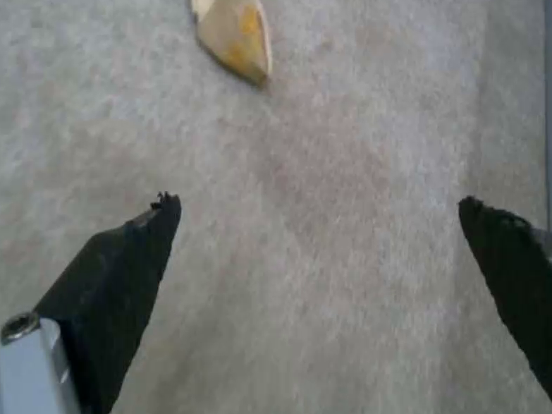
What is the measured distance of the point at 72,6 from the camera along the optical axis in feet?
0.93

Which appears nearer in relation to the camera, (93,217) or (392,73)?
(93,217)

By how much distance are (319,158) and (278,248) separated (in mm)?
86

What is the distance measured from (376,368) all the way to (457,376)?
0.08 metres

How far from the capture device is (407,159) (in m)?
0.35

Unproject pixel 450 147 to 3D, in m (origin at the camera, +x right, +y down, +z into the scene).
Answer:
(0.203, -0.052, 0.391)

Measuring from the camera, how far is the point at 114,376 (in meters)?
0.09

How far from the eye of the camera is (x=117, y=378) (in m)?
0.09

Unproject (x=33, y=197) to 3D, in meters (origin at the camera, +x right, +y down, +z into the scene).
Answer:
(-0.147, -0.004, 0.215)

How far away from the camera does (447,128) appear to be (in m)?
0.41

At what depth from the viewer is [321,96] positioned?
13.60 inches

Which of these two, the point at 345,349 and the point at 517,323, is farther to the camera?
the point at 345,349

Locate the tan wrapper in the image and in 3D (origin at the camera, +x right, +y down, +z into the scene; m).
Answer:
(230, 17), at (-0.040, -0.125, 0.304)

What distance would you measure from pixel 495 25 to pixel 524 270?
2.116 ft

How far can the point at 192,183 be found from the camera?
25.6cm

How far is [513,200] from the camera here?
1.296 ft

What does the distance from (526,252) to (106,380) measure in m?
0.11

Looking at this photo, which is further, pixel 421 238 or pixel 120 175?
pixel 421 238
